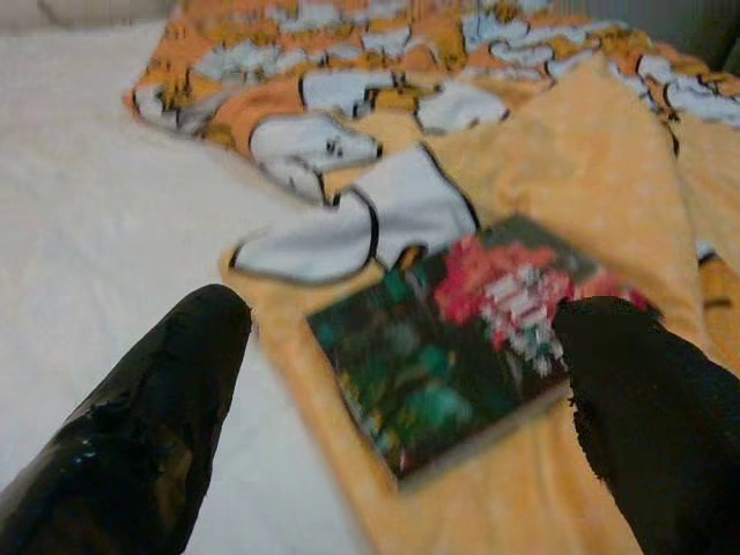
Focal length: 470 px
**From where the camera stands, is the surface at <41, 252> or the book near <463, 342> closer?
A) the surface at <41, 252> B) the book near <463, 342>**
B

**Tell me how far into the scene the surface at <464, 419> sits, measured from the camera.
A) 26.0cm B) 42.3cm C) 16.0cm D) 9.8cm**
A

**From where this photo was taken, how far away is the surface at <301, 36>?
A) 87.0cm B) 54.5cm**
A

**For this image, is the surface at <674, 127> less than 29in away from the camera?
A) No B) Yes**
B

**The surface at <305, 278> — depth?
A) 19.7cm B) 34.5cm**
B

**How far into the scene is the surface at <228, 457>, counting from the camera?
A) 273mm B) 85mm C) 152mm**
A

